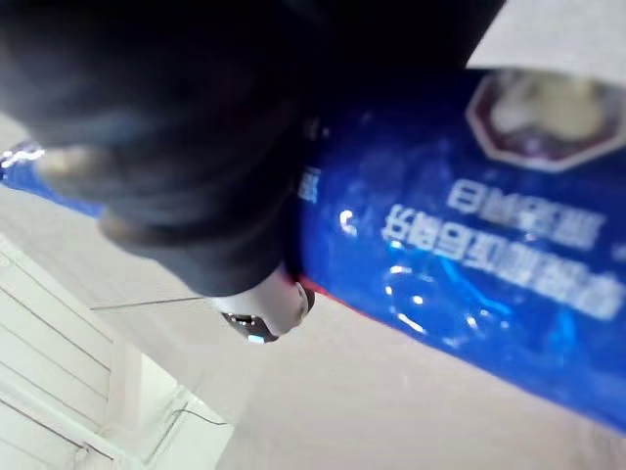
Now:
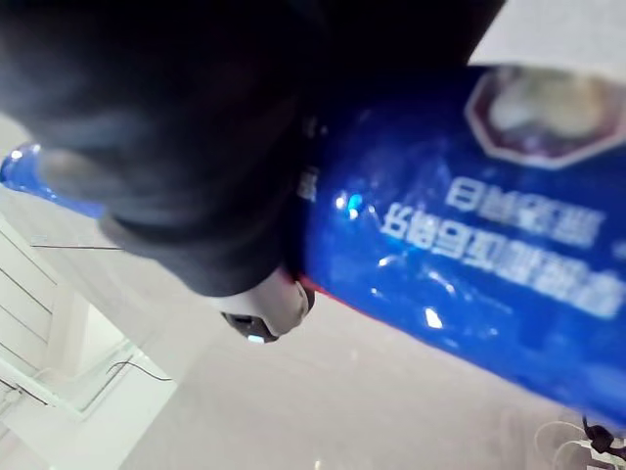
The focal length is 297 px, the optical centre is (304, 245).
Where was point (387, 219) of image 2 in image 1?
moved
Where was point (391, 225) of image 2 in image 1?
moved
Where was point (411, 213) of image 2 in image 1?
moved
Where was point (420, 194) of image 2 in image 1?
moved
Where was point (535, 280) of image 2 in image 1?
moved
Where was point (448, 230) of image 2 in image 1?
moved
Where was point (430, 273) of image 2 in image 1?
moved
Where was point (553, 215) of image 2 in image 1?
moved
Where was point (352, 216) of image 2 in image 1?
moved
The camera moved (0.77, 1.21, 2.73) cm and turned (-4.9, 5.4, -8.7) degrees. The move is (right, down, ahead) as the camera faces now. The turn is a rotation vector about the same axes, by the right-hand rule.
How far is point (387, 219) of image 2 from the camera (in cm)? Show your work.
Match in image 1: it moved, so can't triangulate
Estimated depth ≈ 6.5 cm
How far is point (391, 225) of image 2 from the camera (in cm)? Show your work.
Match in image 1: it moved, so can't triangulate
Estimated depth ≈ 6.5 cm
